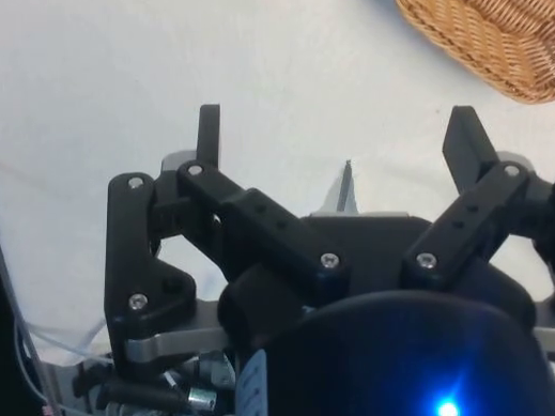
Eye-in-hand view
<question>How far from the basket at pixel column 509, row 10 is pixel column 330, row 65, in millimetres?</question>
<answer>I'd say 157 mm.</answer>
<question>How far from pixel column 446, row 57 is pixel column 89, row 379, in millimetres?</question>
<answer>I'd say 633 mm.</answer>
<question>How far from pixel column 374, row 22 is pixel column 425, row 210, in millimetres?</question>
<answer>I'd say 242 mm.</answer>
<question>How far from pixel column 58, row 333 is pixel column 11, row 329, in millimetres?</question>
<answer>I'd say 262 mm.</answer>
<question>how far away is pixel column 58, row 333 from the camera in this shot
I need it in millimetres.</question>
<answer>843 mm from the camera.</answer>
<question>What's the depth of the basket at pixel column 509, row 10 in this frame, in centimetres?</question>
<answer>Approximately 56.6 cm.</answer>
